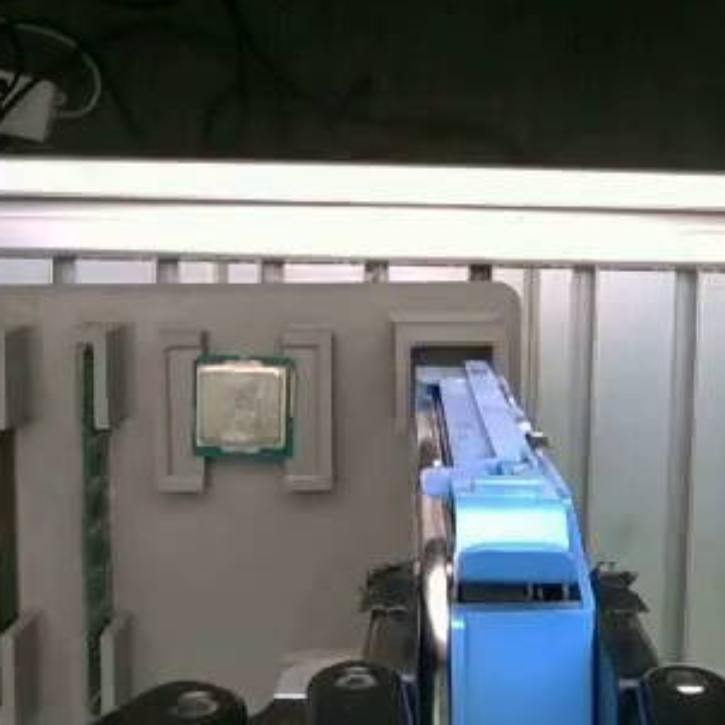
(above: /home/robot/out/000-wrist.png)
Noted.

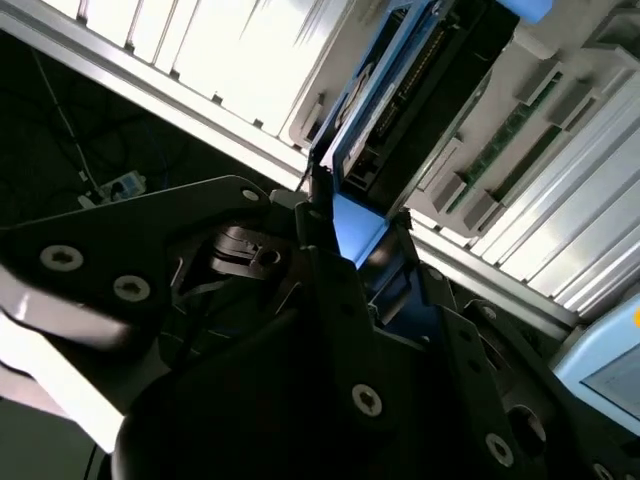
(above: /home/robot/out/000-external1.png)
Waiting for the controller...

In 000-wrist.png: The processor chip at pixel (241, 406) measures 4 centimetres across.
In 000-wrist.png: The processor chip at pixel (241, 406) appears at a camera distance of 34 centimetres.
